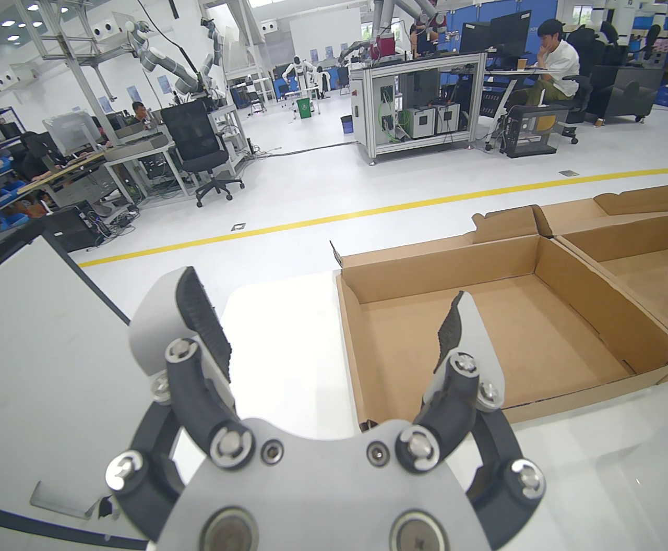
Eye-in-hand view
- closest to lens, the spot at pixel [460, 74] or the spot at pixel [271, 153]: the spot at pixel [460, 74]
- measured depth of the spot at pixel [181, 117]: 263 centimeters
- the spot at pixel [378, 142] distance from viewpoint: 287 centimeters
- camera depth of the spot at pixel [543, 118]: 234 centimeters
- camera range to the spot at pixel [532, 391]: 26 centimeters
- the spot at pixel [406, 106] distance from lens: 285 centimeters
